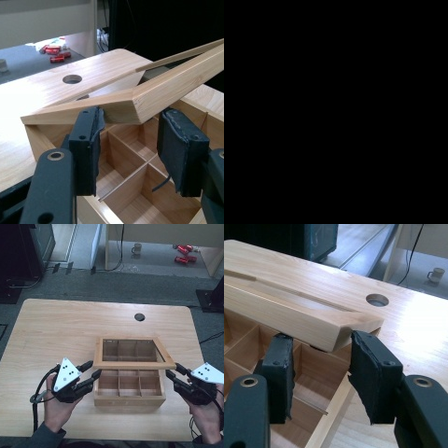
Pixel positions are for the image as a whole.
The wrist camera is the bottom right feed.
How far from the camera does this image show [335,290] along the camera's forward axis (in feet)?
1.625

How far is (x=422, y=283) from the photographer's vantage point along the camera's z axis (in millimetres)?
1924

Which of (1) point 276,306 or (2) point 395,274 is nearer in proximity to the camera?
(1) point 276,306

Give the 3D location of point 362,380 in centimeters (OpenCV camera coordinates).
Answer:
(1.0, 1.8, 8.8)

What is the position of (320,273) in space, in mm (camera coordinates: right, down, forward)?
(-41, -164, 551)

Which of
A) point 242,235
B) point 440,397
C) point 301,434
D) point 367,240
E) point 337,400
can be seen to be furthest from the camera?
point 367,240

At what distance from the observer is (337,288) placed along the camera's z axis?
19.80 inches

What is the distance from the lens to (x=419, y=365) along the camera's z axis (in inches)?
14.09

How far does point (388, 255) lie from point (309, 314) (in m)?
2.169

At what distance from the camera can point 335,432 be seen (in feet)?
0.850

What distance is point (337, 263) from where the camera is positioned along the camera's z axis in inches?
80.27

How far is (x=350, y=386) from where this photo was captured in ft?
0.747

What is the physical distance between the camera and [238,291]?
9.9 centimetres

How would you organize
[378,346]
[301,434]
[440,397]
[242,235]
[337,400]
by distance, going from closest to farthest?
[440,397] → [378,346] → [337,400] → [301,434] → [242,235]

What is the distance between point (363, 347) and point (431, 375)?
29.3cm

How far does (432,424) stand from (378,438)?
0.768 feet

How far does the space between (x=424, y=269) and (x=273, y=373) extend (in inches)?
90.88

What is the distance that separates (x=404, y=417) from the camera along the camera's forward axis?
73 mm

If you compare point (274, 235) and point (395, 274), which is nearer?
point (274, 235)

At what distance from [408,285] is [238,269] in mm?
1601

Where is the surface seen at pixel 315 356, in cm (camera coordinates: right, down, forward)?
(-2.7, 2.7, 26.9)

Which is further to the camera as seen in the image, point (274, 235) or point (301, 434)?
point (274, 235)

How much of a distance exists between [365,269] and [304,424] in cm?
192.0
